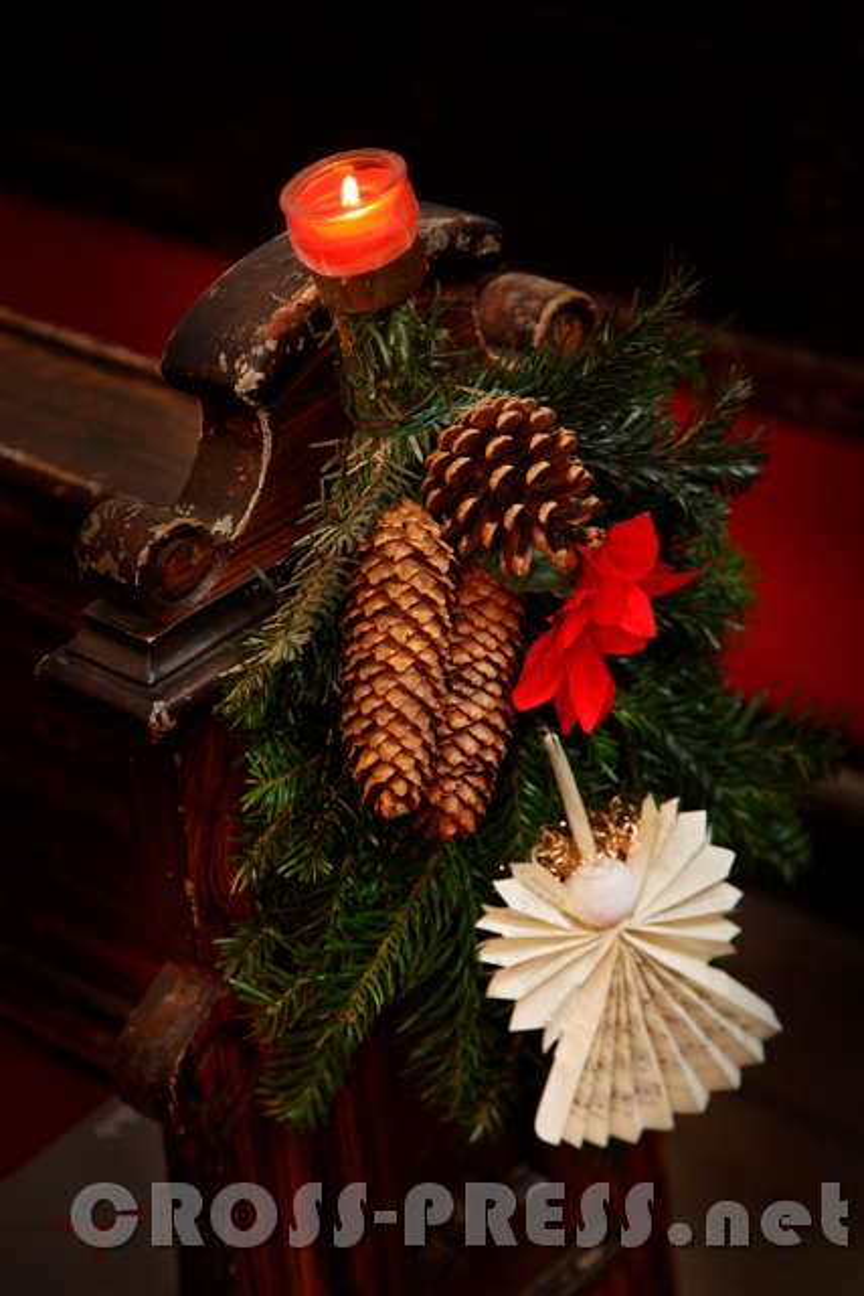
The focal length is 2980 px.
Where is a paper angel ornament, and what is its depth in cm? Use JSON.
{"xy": [628, 975], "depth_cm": 122.3}
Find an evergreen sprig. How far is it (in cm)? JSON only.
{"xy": [660, 725], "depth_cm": 134.4}
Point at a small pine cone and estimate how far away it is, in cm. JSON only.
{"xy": [395, 659], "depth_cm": 118.6}
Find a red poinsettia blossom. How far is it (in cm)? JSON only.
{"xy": [599, 626], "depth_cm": 120.0}
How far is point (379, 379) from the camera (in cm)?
122.9
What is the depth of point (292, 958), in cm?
129.3
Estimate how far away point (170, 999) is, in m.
1.303
